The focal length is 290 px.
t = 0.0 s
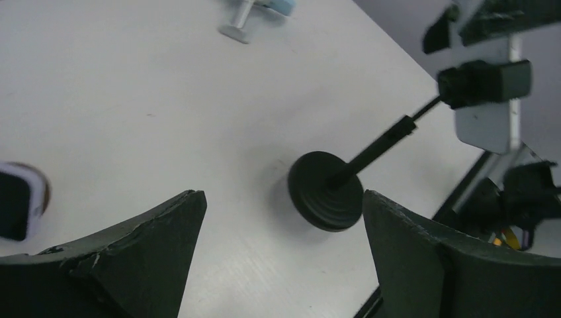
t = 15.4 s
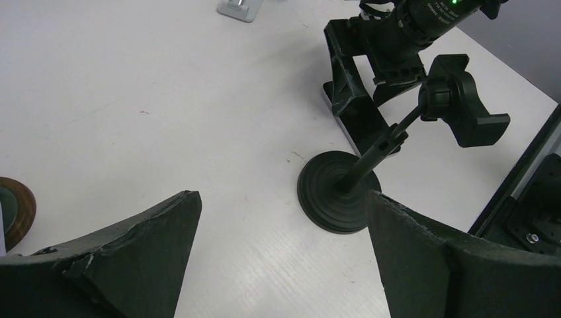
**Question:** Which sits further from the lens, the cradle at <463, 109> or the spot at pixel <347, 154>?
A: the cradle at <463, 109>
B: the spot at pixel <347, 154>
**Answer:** B

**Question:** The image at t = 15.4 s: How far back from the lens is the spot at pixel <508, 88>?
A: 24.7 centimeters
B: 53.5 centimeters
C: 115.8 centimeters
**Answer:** B

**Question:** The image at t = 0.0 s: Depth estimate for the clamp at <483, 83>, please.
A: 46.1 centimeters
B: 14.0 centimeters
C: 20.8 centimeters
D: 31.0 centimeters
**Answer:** C

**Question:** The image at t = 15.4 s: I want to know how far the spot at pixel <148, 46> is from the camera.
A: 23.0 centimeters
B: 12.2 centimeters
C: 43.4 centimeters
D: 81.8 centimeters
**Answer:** C

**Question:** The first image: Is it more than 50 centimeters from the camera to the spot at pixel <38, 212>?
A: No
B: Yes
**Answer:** A

